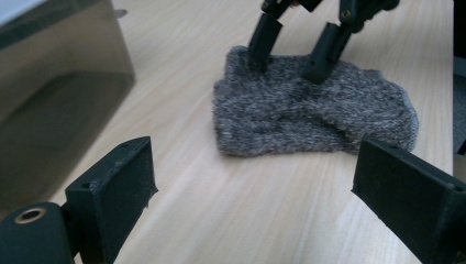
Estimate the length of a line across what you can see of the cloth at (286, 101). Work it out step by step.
Real size ≈ 15.9 cm
Endpoints: (213, 101), (410, 101)
Size in pixels = 410 − 213 = 197 px
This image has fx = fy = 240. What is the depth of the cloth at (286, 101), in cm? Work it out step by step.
Depth = focal length × real size ÷ size in pixels = 240 × 15.9 ÷ 197 = 19.4 cm
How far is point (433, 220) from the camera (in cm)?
6.6
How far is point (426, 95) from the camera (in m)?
0.24
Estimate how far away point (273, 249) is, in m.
0.16
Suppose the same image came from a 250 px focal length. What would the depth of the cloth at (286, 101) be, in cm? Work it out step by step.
Depth = focal length × real size ÷ size in pixels = 250 × 15.9 ÷ 197 = 20.2 cm
